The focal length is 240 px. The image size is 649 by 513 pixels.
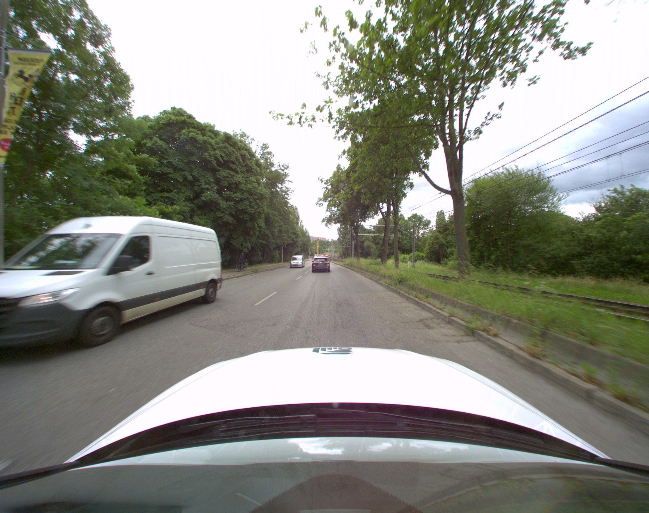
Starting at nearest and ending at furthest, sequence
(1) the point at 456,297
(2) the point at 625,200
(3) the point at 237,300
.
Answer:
(1) the point at 456,297 → (3) the point at 237,300 → (2) the point at 625,200

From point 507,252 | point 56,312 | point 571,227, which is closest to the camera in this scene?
point 56,312

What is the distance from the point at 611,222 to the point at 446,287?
644 inches

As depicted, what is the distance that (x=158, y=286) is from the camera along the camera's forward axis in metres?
5.82

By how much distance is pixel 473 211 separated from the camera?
2594cm

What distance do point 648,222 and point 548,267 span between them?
6.82m

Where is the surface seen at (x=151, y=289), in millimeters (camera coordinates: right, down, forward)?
(-4073, 777, 5579)

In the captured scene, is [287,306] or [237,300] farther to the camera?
[237,300]

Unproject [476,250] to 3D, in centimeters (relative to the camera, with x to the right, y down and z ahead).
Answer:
(1940, -54, 3204)

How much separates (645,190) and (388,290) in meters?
16.7

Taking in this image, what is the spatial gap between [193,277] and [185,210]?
50.4 ft

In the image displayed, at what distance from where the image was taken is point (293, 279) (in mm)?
16626

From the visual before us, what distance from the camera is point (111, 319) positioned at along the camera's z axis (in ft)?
15.2

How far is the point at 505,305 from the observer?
4.83 m

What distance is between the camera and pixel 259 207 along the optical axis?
23787 mm

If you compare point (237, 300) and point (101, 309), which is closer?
point (101, 309)

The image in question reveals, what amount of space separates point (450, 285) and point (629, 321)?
3579 millimetres

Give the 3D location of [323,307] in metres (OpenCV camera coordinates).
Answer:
(-0.18, 1.55, 7.19)

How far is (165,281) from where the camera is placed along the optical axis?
6045 millimetres

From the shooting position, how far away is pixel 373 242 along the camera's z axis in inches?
2714

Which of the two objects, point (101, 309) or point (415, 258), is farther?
point (415, 258)

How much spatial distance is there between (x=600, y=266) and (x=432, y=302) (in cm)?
1731

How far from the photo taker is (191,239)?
7.36m
